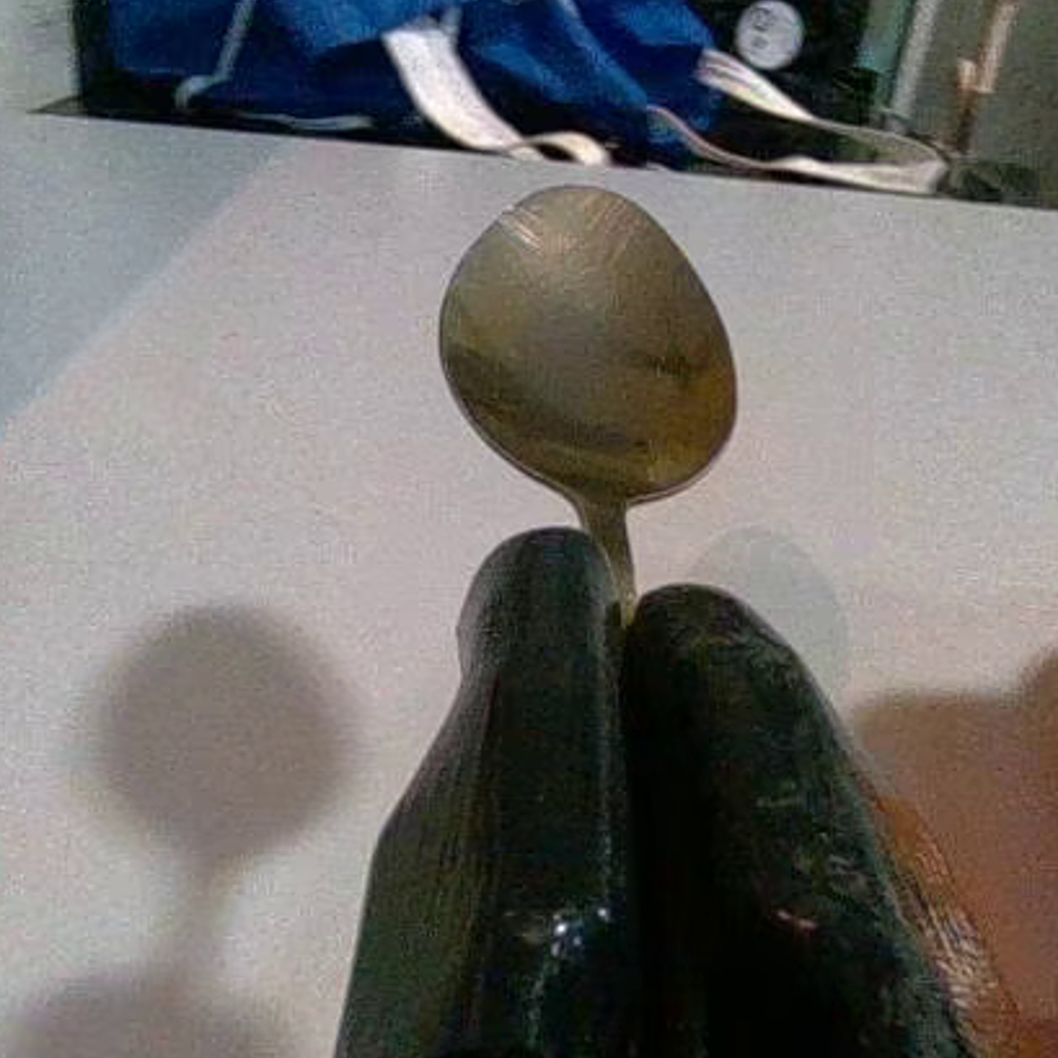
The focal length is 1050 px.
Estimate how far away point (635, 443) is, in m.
0.122
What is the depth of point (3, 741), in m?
0.173
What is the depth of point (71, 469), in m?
0.247
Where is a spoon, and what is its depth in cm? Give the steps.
Location: (585, 355)
Opposite edges: (489, 228), (691, 480)
Span in pixels = sqrt((691 - 489)**2 + (480 - 228)**2) = 323 px
Physical span ~ 4.1 cm
Depth = focal length * physical span / span in pixels = 1050 * 4.1 / 323 = 13.3 cm
